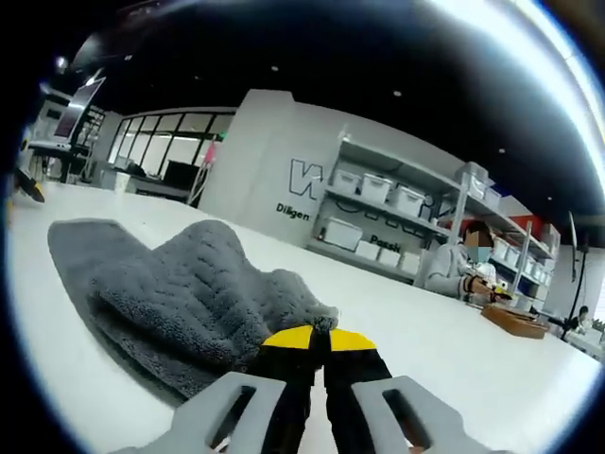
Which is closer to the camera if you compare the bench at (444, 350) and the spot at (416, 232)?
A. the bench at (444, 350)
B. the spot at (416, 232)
A

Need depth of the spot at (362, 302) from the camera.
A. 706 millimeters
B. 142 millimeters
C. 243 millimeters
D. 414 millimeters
D

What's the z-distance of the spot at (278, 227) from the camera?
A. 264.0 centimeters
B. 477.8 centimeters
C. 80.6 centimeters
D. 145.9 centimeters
A

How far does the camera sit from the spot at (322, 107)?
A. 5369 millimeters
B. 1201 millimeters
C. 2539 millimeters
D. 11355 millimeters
C

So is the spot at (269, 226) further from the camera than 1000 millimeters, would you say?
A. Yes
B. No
A

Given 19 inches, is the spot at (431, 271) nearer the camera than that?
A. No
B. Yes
A

